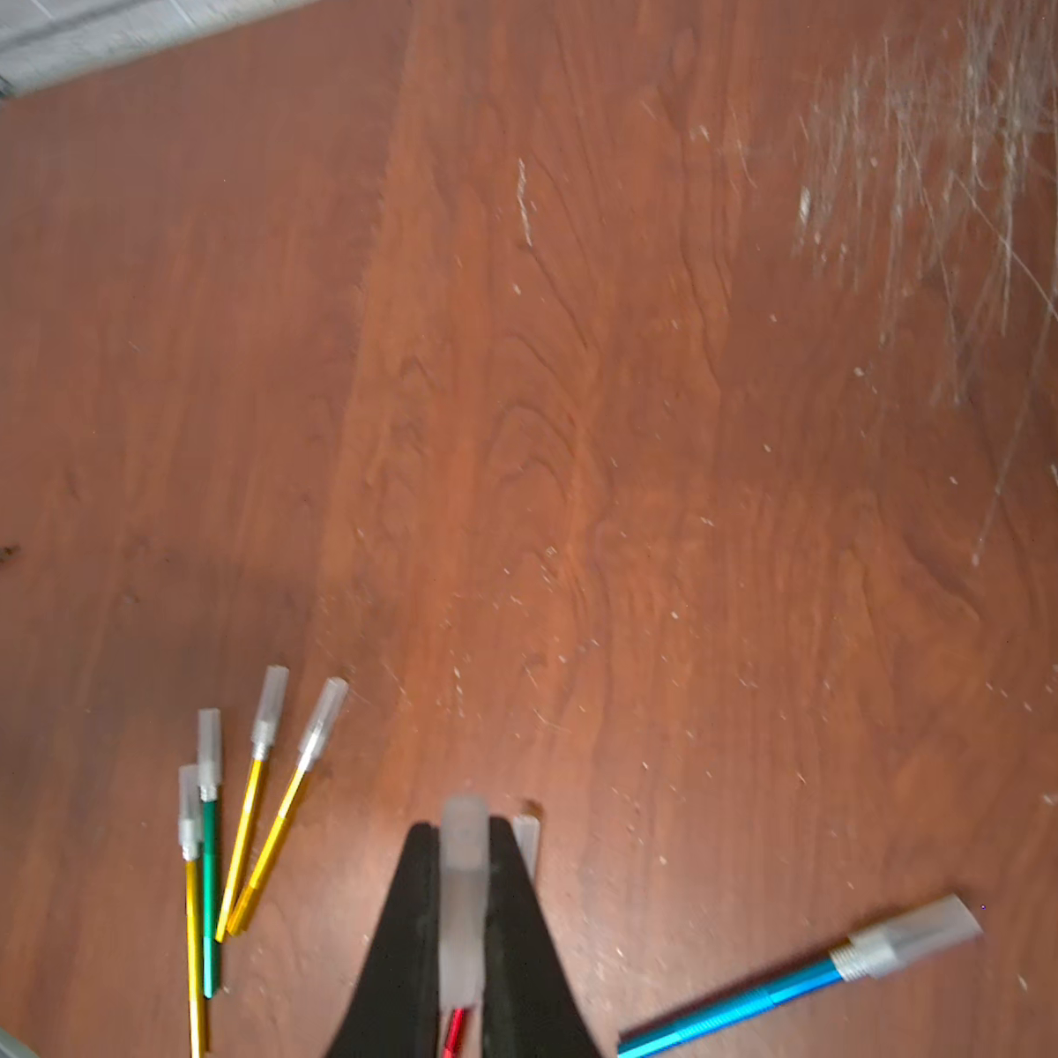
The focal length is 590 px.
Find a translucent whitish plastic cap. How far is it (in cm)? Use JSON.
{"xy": [935, 927], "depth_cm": 21.5}
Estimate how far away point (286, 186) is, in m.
0.421
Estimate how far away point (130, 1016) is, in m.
0.347
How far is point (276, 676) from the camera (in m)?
0.343
